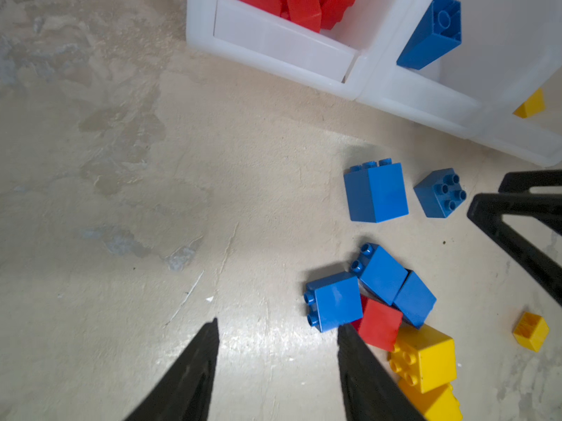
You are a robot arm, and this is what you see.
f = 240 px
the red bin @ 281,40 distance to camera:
14 centimeters
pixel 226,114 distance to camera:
17 centimeters
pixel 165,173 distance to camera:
16 centimeters
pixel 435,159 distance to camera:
23 centimeters
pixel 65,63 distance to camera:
14 centimeters
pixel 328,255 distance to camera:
20 centimeters
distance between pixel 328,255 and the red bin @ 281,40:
15 centimeters
